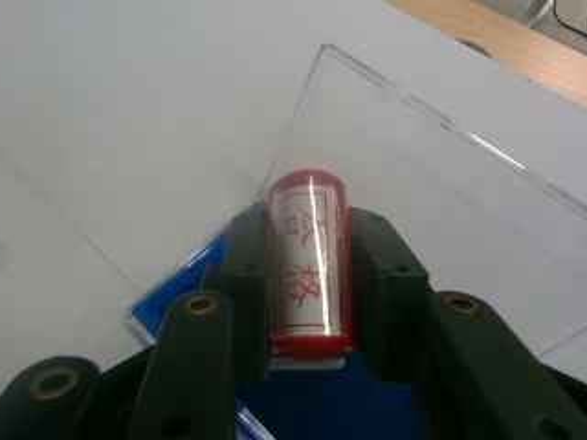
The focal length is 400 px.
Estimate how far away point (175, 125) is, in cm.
24.8
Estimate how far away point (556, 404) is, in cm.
5.0
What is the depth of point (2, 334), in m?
0.180
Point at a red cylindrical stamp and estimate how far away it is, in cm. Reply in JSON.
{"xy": [310, 279], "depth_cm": 9.1}
